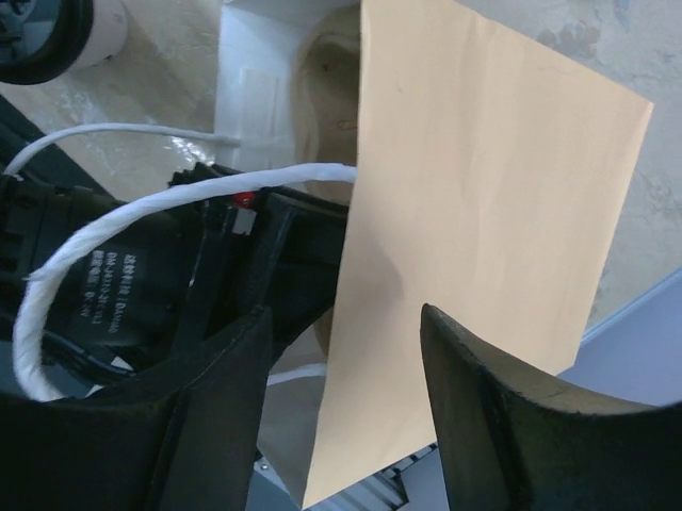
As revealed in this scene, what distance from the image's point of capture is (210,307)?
15.6 centimetres

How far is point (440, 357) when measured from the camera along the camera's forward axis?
0.11 meters

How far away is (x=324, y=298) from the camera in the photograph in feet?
0.62

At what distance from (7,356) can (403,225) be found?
42.3 centimetres

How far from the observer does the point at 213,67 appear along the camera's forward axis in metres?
0.33

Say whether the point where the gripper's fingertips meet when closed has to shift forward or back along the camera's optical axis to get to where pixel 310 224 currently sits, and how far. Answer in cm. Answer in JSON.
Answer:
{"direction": "forward", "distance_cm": 2.2}

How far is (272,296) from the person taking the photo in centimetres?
17.4

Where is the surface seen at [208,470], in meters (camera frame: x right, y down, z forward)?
(-0.027, 0.040, 0.081)

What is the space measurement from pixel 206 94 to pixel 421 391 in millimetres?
287

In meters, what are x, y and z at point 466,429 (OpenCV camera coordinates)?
(0.025, 0.036, 0.089)

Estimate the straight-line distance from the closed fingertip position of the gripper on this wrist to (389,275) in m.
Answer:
0.02

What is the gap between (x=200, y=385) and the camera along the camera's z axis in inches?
3.03

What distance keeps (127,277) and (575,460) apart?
0.469 ft

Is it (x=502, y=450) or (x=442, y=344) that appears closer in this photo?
(x=502, y=450)

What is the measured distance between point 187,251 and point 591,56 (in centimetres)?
38.9

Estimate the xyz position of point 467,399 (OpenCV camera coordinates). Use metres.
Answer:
(0.025, 0.029, 0.088)

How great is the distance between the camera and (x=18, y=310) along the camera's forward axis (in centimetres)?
13.0

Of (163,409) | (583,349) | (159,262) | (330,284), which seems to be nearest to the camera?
(163,409)

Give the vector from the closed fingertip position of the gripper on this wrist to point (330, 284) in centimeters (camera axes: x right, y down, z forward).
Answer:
(-0.7, -0.8, 4.0)

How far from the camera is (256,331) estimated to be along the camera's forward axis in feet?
0.39

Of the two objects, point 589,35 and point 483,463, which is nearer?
point 483,463

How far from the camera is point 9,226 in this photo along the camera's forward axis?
0.419 ft

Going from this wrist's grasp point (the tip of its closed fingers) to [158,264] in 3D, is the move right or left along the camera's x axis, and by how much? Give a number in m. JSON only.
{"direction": "left", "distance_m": 0.068}

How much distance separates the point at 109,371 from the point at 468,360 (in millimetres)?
131

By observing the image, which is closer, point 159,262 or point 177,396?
point 177,396

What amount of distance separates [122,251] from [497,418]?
0.432 ft

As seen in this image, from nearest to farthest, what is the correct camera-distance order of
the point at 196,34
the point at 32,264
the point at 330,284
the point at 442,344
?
the point at 442,344 → the point at 32,264 → the point at 330,284 → the point at 196,34
